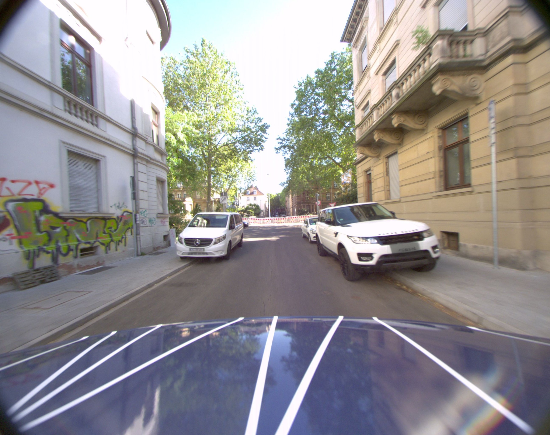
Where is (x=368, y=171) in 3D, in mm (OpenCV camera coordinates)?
(5461, -2843, 11421)

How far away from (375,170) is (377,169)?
12 cm

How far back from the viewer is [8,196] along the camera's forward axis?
4350 millimetres

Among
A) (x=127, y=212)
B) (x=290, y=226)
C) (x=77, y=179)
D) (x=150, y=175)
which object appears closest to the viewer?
(x=77, y=179)

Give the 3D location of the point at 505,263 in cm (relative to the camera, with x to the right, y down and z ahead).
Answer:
(506, 96, 426)

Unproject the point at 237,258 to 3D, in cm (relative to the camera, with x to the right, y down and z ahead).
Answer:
(-164, 165, 819)

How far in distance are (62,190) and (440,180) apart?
37.0 ft

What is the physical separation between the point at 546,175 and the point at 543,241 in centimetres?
132

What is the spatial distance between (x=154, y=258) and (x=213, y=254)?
3485 millimetres

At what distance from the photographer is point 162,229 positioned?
9879 mm

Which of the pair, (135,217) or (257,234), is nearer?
(135,217)

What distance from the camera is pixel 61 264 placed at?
5330mm

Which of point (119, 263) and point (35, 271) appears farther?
point (119, 263)

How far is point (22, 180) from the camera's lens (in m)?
4.57

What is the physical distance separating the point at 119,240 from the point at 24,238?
2752 mm

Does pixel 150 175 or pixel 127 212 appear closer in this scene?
pixel 127 212

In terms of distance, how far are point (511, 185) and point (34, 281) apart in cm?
1113

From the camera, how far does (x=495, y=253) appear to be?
4.19m

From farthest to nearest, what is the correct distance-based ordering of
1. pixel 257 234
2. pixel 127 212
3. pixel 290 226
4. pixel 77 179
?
pixel 290 226 → pixel 257 234 → pixel 127 212 → pixel 77 179

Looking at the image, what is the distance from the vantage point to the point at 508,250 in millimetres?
4195

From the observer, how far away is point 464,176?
5.53m

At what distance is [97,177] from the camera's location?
6557 mm

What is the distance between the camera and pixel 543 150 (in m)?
3.90
